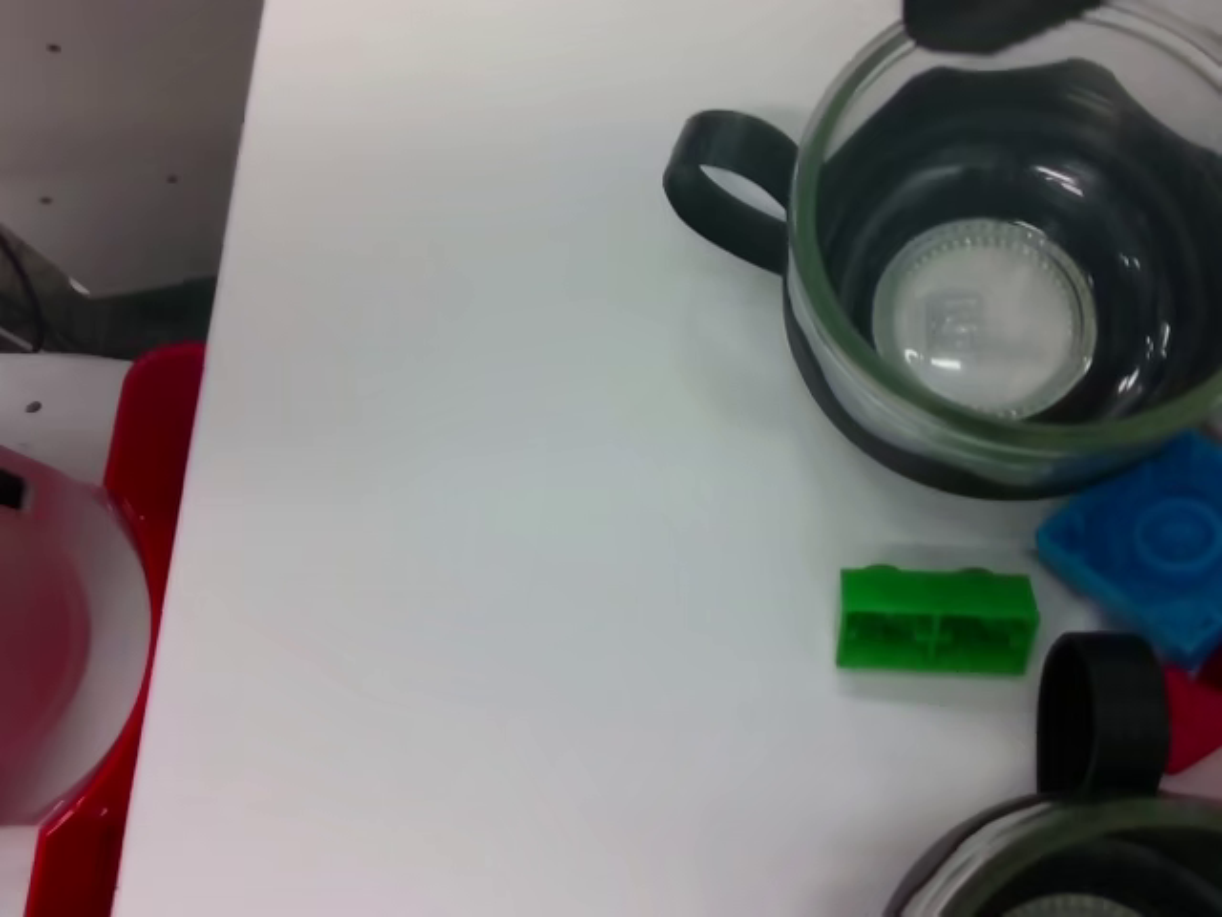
The scene depth at the blue block at pixel <1156, 554> is 19.6 cm.
The longest measurement of the lone green block at pixel <936, 619> is around 3.2 cm.
Edge to edge, the lone green block at pixel <936, 619> spans 1.8 cm.
